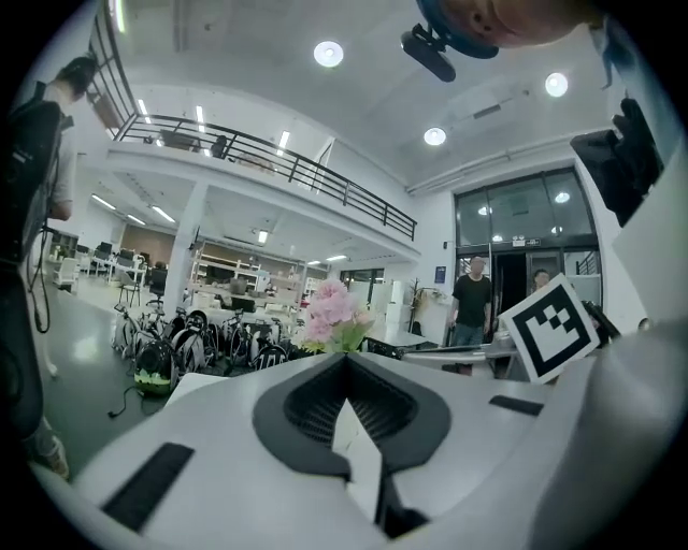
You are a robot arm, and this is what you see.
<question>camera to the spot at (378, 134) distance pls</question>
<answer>12.0 ft</answer>
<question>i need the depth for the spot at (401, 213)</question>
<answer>14.2 ft</answer>
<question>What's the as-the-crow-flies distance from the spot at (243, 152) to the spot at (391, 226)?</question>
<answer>12.7 ft</answer>
